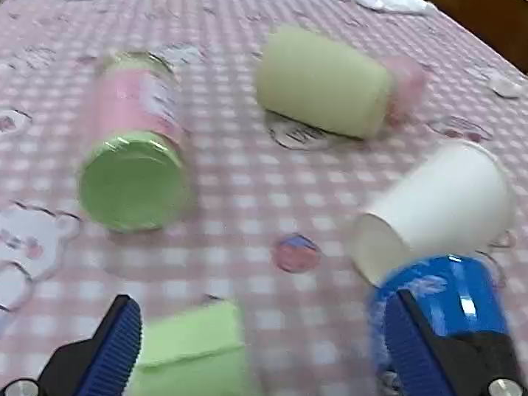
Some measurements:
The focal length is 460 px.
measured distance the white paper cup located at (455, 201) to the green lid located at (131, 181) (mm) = 183
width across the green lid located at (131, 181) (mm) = 62
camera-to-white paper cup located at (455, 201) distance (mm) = 239
